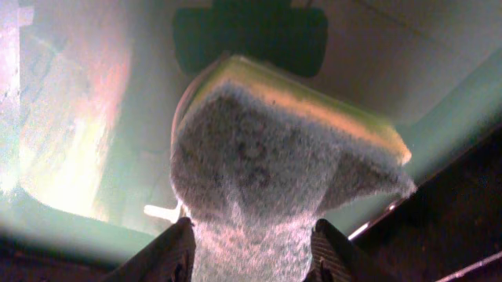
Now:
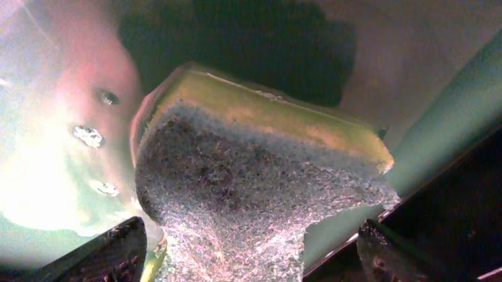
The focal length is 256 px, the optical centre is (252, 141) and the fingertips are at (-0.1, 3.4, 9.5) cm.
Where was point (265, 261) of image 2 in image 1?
[279, 243]
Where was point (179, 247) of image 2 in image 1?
[202, 227]
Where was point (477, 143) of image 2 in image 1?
[478, 141]
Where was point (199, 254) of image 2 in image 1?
[220, 234]
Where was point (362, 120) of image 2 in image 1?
[381, 113]
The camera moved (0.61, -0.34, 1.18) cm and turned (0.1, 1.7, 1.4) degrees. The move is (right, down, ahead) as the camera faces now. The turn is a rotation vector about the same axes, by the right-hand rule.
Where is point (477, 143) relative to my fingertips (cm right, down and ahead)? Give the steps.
Match in image 1: (478, 141)
Lens distortion: small, but the point shifts too little to triangulate reliably
Estimated depth ≈ 9.1 cm
Right of the camera = (x - centre x) × depth / focal length = (477 - 252) × 9.1 / 256 = 8.0 cm
Down from the camera = (y - centre y) × depth / focal length = (143 - 141) × 9.1 / 256 = 0.1 cm
From the fingertips = (right, down, depth) - fingertips = (8.0, 0.1, 9.1) - (-0.1, 3.4, 9.5) = (8.1, -3.3, -0.4) cm
Between the fingers? no
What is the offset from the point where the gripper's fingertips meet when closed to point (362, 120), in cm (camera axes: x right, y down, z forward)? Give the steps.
Match in image 1: (381, 113)
Lens distortion: small
With the camera's turn undone = (381, 113) rotated by (-0.1, -1.7, -1.4) degrees = (371, 111)
Shift in x = 371 - 362 = 9 px, too small to triangulate
Estimated depth ≈ 8.9 cm
Right of the camera = (x - centre x) × depth / focal length = (362 - 252) × 8.9 / 256 = 3.8 cm
Down from the camera = (y - centre y) × depth / focal length = (120 - 141) × 8.9 / 256 = -0.7 cm
From the fingertips = (right, down, depth) - fingertips = (3.8, -0.7, 8.9) - (-0.1, 3.4, 9.5) = (3.9, -4.1, -0.6) cm
Between the fingers? no
